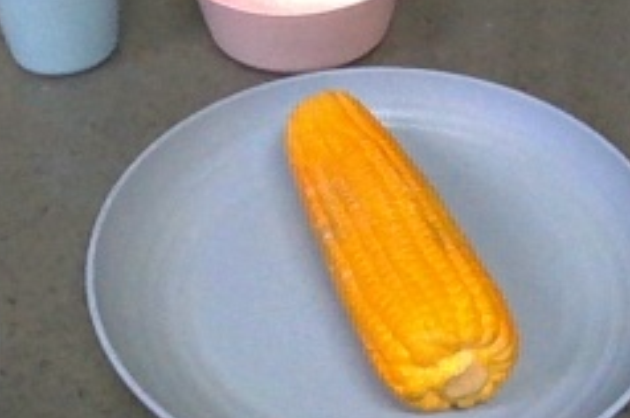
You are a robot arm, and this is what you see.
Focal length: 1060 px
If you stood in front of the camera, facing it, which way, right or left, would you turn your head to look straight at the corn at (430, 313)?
left
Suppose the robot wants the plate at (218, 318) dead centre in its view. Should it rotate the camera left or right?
left
